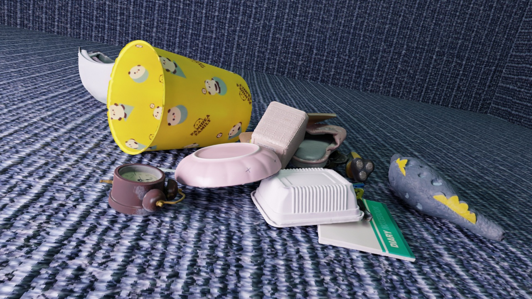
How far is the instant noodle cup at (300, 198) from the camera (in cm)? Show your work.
Edge pixels: (252, 200), (354, 192)
True size parallel to the image plane ≈ 17.9 cm
Size in the image = sqrt((354 - 252)^2 + (200 - 192)^2) = 102 px
Focal length ≈ 380 px
Distance from the camera = focal length * true size / size in the image = 380 * 17.9 / 102 = 66.7 cm
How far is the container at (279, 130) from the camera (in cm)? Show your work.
Edge pixels: (307, 114), (280, 160)
True size parallel to the image plane ≈ 11.2 cm
Size in the image = sqrt((307 - 280)^2 + (160 - 114)^2) = 53 px
Distance from the camera = focal length * true size / size in the image = 380 * 11.2 / 53 = 80.3 cm
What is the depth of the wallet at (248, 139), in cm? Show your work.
Edge pixels: (241, 133), (287, 163)
True size parallel to the image plane ≈ 12.4 cm
Size in the image = sqrt((287 - 241)^2 + (163 - 133)^2) = 55 px
Distance from the camera = focal length * true size / size in the image = 380 * 12.4 / 55 = 85.7 cm
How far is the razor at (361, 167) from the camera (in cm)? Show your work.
Edge pixels: (348, 155), (374, 169)
True size parallel to the image plane ≈ 7.3 cm
Size in the image = sqrt((374 - 348)^2 + (169 - 155)^2) = 30 px
Distance from the camera = focal length * true size / size in the image = 380 * 7.3 / 30 = 92.5 cm
